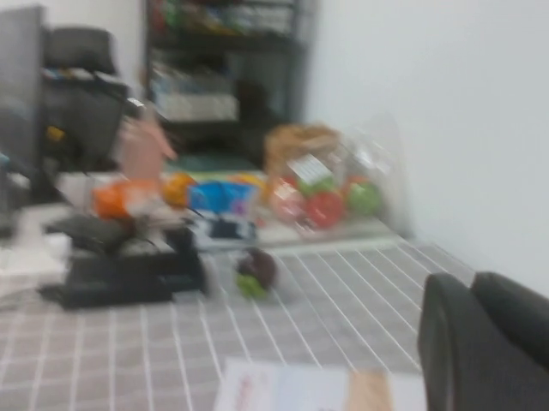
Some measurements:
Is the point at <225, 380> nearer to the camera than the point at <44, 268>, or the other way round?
The point at <225, 380> is closer.
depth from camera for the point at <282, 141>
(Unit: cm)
Roughly 111.0 centimeters.
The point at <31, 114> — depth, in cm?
Approximately 91.5 centimeters.
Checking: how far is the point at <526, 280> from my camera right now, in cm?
Somewhere near 76.9 centimeters.
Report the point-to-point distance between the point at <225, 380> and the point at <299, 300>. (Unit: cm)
Close to 21.7 centimeters.
